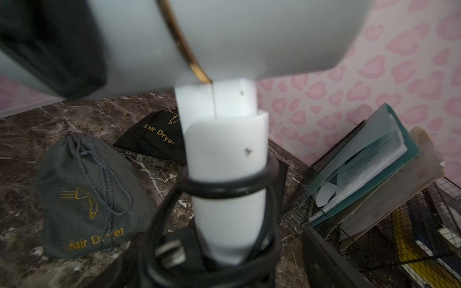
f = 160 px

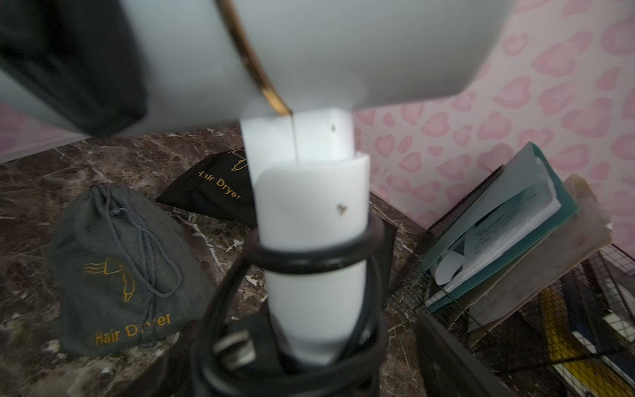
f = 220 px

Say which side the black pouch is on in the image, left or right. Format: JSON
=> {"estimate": "left"}
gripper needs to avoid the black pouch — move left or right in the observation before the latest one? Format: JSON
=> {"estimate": "right"}
